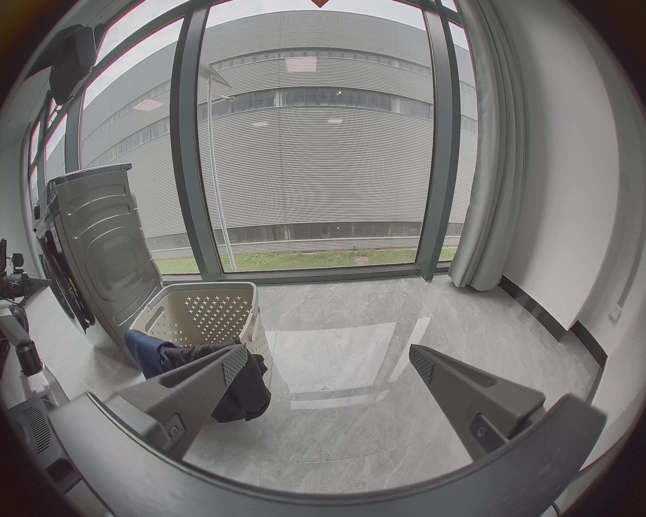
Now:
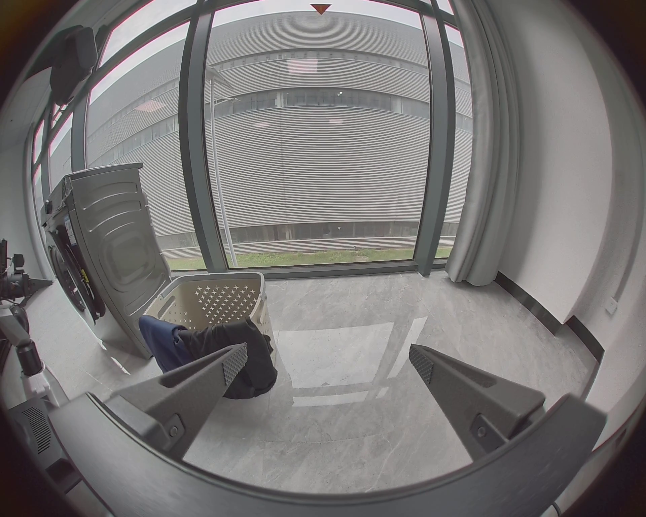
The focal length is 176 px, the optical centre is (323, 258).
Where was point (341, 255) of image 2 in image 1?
[340, 259]
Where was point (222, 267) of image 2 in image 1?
[216, 271]
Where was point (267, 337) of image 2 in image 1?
[260, 357]
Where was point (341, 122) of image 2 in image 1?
[341, 122]
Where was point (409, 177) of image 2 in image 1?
[410, 177]
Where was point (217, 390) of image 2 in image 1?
on the gripper
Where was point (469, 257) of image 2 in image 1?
[474, 262]
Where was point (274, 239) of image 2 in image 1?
[273, 239]
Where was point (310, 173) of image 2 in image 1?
[308, 173]
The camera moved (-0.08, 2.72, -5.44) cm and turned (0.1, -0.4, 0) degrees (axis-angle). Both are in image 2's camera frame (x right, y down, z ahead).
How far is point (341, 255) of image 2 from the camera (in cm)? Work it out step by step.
Same point in image 1: (340, 259)
Lens distortion: small
Corrected for the turn = (340, 259) rotated by (-0.1, 0.4, 0) degrees = (341, 259)
Disparity in y = 259 − 255 = 4 px, too small to triangulate
Depth by eye ≈ 121.4 cm
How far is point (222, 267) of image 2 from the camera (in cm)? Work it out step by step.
Same point in image 1: (216, 271)
Lens distortion: too large to triangulate
Depth by eye ≈ 111.6 cm
